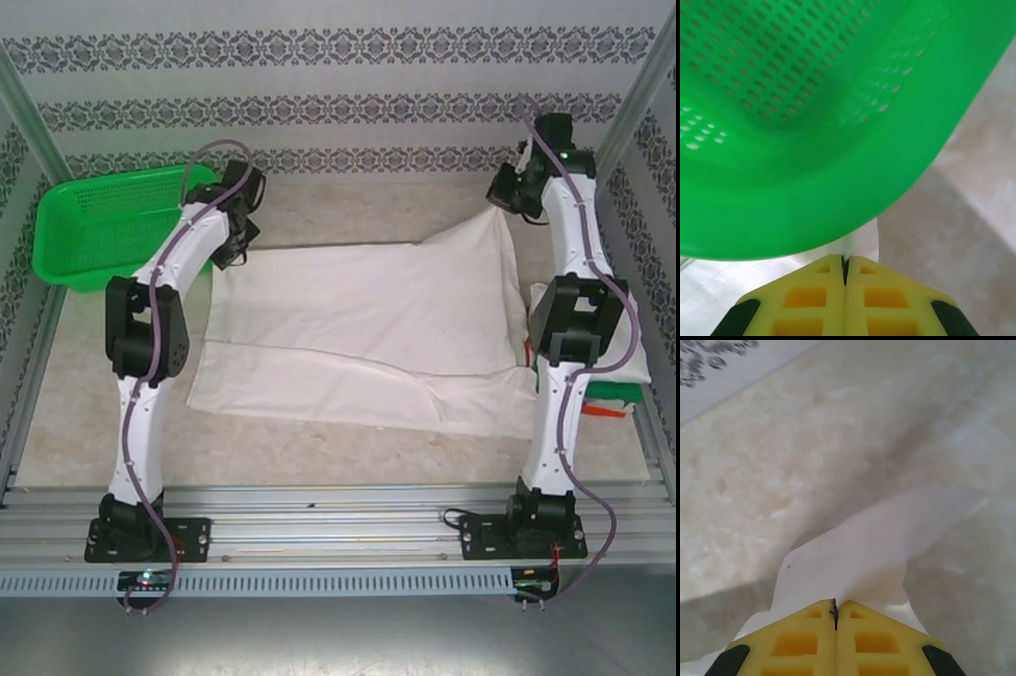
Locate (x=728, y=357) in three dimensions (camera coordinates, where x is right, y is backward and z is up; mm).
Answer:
(-101, -228, 127)

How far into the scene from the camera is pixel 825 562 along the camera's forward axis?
235 mm

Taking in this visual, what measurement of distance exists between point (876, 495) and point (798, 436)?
0.090m

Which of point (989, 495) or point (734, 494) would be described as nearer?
point (989, 495)

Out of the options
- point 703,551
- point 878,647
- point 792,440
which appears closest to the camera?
point 878,647

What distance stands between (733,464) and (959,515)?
213mm

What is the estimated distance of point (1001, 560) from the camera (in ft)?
0.638

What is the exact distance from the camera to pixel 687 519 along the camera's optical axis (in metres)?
0.289

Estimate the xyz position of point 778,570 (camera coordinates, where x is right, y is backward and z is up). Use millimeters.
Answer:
(-64, -251, -58)

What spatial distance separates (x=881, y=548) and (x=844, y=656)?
163 millimetres

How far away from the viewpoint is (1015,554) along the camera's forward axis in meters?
0.192

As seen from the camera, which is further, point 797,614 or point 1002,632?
point 1002,632

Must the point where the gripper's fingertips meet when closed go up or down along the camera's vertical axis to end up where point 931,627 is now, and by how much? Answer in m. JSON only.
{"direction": "down", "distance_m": 0.053}

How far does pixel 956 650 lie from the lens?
0.661ft

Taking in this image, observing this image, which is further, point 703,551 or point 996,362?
point 703,551

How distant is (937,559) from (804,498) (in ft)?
0.399

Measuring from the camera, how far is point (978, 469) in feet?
0.660

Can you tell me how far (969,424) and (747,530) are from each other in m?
0.212

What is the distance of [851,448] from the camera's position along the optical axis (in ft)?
0.760

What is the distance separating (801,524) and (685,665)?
20.7cm

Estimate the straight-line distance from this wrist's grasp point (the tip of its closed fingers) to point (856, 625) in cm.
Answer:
2.1

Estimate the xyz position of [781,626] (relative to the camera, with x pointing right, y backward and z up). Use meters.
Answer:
(-0.017, -0.071, -0.031)

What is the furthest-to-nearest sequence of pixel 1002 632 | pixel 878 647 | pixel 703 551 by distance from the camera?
pixel 703 551, pixel 1002 632, pixel 878 647

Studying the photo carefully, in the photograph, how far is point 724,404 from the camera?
277mm

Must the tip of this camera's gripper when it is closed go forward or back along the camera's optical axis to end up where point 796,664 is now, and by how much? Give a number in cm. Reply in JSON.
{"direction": "back", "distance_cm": 3.5}

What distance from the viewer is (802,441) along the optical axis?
24.7 cm

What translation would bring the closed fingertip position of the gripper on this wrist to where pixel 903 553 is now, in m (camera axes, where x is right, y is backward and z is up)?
(0.047, -0.122, 0.001)
